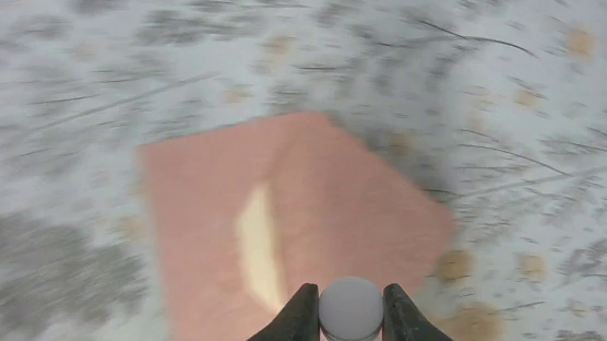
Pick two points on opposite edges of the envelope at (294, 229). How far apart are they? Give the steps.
True size ≈ 18.1 cm
Edge pixels: (158, 262), (430, 197)
Apparent size = sqrt((430 - 158)^2 + (262 - 197)^2) = 280 px
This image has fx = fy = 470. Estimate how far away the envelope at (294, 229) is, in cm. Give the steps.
Depth = focal length * true size / apparent size = 470 * 18.1 / 280 = 30.4 cm
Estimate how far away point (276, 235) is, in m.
0.297
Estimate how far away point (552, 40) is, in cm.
27.0
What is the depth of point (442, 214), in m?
0.268
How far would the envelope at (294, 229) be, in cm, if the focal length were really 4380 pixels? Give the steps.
Depth = focal length * true size / apparent size = 4380 * 18.1 / 280 = 283.1 cm
